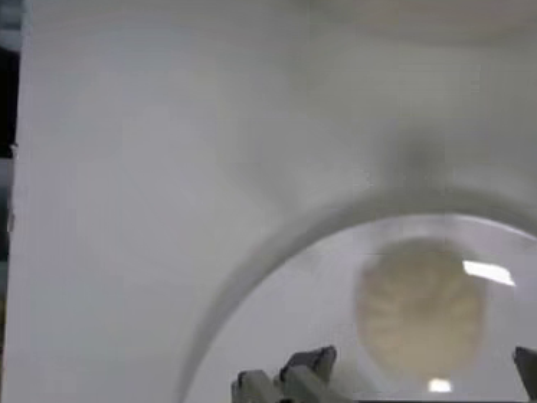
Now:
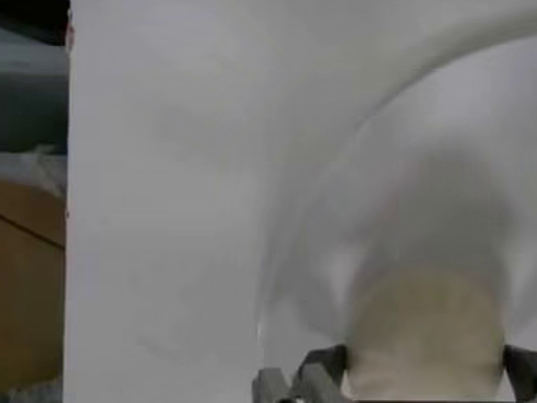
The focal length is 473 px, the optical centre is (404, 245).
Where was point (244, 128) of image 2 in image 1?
[161, 288]
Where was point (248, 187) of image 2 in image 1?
[165, 336]
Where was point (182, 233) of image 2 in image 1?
[108, 379]
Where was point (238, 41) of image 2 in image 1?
[156, 219]
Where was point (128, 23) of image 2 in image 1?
[63, 209]
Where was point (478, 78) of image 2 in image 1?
[345, 247]
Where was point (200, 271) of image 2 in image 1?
out of view
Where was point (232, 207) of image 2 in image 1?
[152, 354]
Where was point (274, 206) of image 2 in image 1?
[188, 350]
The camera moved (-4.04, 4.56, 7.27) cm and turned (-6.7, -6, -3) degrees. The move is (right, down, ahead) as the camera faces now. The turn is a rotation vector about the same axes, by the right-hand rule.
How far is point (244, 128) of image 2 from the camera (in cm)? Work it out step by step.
Same point in image 1: (161, 288)
Lens distortion: small
Corrected for the turn = (161, 288) rotated by (6.7, 6, 3) degrees = (221, 221)
Parallax in y = 221 - 128 = 93 px
Pixels from centre = 221 - 245 = -24 px
Depth = (focal length * move down - pixels from centre * move ahead) / parallax = (473 * 4.56 - (-24) * 7.27) / 93 = (2156.88 - (-174.48)) / 93 = 2331.36 / 93 = 25.1 cm
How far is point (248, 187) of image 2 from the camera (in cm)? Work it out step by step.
Same point in image 1: (165, 336)
Lens distortion: small
Corrected for the turn = (165, 336) rotated by (6.7, 6, 3) degrees = (224, 266)
Parallax in y = 266 - 187 = 79 px
Pixels from centre = 266 - 245 = 21 px
Depth = (focal length * move down - pixels from centre * move ahead) / parallax = (473 * 4.56 - 21 * 7.27) / 79 = (2156.88 - 152.67) / 79 = 2004.21 / 79 = 25.4 cm
